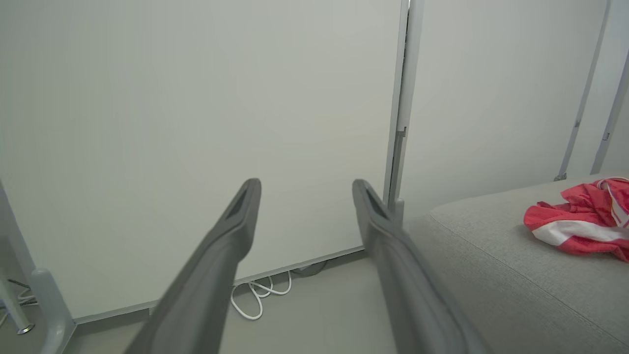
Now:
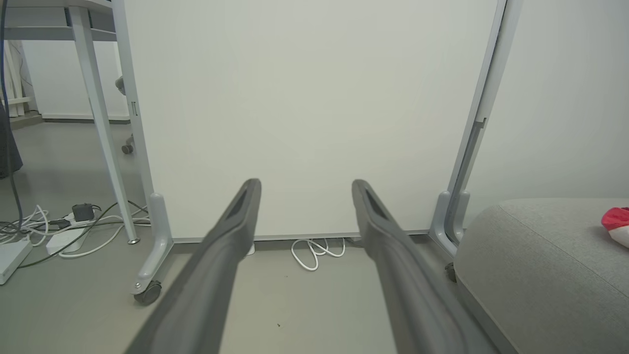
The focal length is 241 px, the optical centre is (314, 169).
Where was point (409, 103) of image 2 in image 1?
[331, 121]
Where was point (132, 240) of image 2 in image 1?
[24, 328]
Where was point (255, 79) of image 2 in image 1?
[148, 114]
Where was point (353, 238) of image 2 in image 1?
[301, 268]
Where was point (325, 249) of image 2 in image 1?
[269, 288]
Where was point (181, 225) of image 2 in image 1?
[83, 301]
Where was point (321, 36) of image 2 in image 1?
[222, 58]
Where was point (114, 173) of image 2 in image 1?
out of view
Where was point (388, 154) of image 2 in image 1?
[319, 176]
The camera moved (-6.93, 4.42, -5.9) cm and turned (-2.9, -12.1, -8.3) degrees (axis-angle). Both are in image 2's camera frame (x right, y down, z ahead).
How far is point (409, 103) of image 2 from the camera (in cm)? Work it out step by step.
In image 1: (331, 121)
Lens distortion: small
With the camera's turn undone = (331, 121) rotated by (2.9, 12.1, 8.3) degrees = (392, 113)
Shift in x = 392 - 409 = -17 px
Pixels from centre = 392 - 314 = 78 px
Depth = (focal length * move right - pixels from centre * move ahead) / shift = (241 * (-6.93) - 78 * (-5.9)) / (-17) = (-1670.13 - (-460.2)) / (-17) = -1209.93 / (-17) = 71.2 cm
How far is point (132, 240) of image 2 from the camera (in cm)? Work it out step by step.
In image 1: (24, 328)
Lens distortion: too large to triangulate
Depth ~ 85.4 cm
